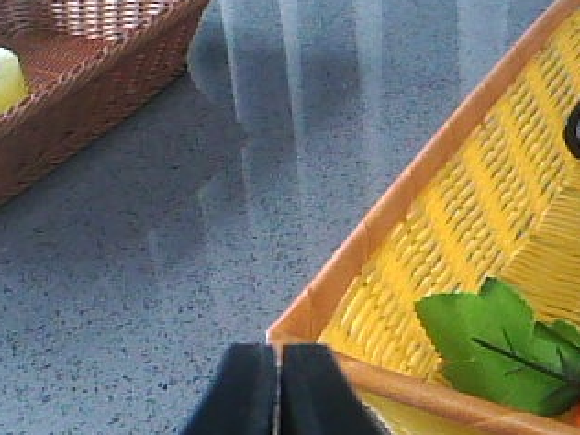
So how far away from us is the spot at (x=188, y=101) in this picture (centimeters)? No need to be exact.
64 cm.
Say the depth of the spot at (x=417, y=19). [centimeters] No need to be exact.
72 cm.
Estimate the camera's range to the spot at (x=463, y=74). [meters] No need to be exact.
0.63 m.
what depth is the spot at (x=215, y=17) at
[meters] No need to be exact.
0.77 m.
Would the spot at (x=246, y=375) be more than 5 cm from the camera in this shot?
Yes.
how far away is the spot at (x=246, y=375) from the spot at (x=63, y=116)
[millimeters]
485 mm.
